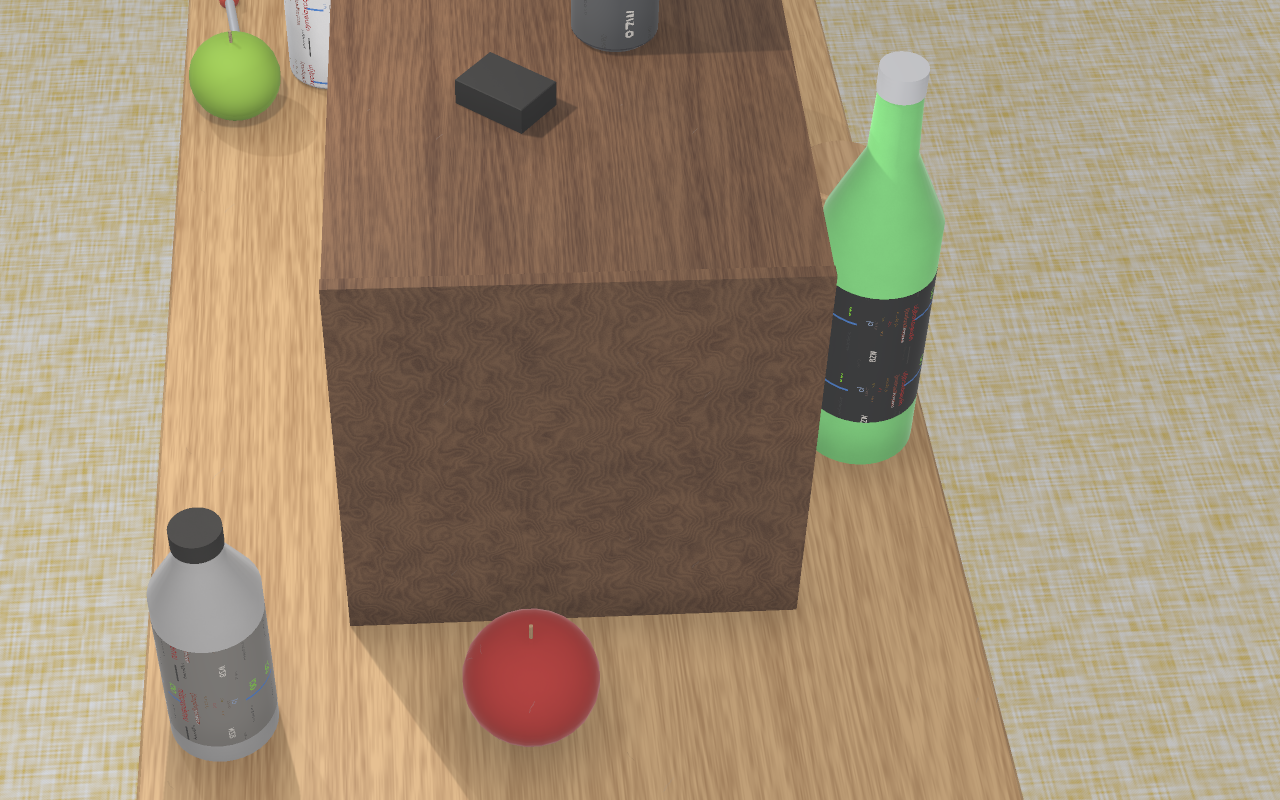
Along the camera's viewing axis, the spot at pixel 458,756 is 4.5 feet out.
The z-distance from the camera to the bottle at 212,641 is 4.2 feet.
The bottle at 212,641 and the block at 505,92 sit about 1.2 feet from each other.
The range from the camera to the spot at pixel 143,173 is 9.1 feet.
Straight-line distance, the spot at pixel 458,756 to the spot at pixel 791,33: 2.5 feet.
